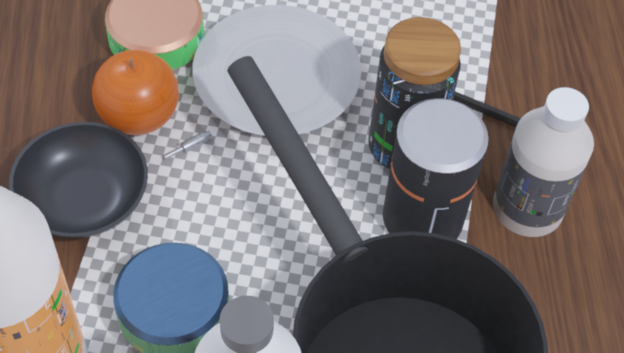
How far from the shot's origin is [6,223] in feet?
2.020

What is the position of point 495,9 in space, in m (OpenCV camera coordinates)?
(0.171, -0.156, 1.018)

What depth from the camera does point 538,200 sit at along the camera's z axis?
0.839 meters

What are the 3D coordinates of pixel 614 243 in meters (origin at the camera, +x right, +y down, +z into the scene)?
(0.244, 0.054, 0.884)

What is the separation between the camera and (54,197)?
2.895ft

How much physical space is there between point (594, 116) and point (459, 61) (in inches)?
7.24

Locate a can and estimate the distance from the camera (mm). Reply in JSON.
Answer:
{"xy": [434, 168], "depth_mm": 772}

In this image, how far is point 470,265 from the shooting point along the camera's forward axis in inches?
30.78

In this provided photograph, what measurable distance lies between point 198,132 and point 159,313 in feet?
0.627

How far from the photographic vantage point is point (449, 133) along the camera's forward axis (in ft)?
2.581

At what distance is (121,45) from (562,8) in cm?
40.8

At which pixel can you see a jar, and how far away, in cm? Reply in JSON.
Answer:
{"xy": [411, 76], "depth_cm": 80.7}

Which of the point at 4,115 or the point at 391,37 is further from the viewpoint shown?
the point at 4,115

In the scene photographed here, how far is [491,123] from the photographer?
0.946 metres

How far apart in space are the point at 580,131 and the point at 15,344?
0.419 m

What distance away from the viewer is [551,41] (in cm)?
100.0

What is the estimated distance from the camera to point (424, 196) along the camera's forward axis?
80.2cm

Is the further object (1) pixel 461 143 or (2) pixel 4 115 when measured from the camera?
(2) pixel 4 115

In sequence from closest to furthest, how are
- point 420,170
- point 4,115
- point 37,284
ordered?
point 37,284 < point 420,170 < point 4,115
